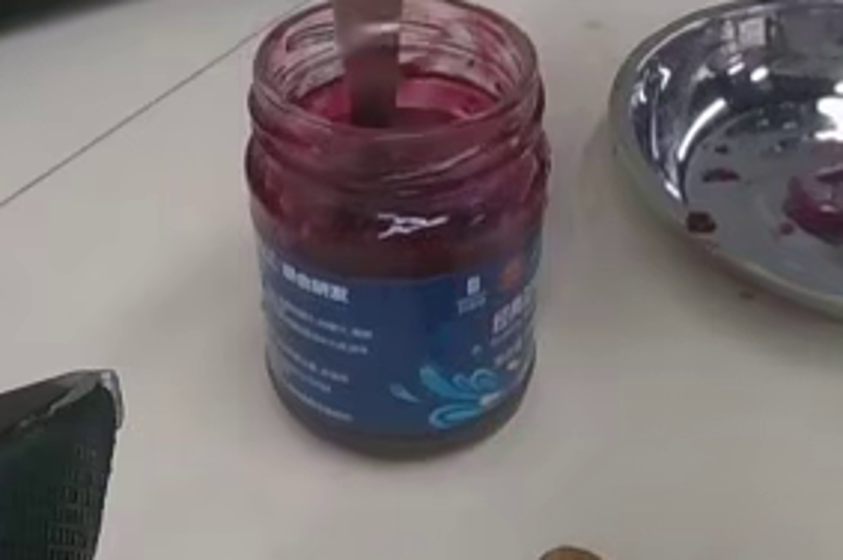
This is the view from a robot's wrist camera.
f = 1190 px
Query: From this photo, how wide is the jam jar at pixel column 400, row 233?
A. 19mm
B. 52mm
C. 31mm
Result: B
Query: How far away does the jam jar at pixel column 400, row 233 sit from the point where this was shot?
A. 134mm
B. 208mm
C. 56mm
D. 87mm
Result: B
